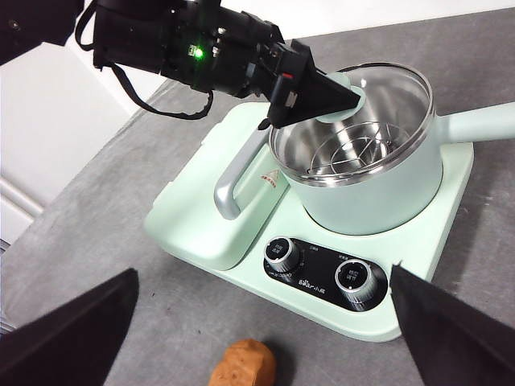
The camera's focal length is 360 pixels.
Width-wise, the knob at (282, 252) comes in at 33 mm.
